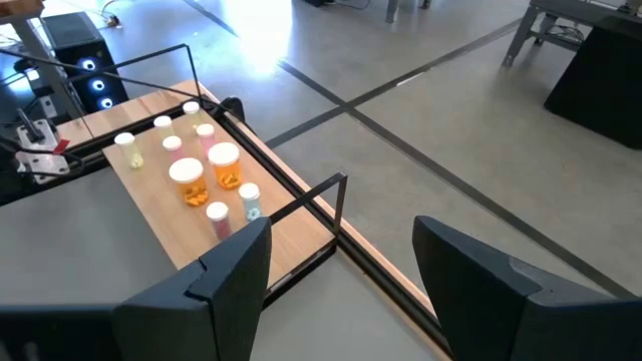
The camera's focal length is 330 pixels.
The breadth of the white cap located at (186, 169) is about 0.05 m.
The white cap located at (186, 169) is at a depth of 0.46 m.
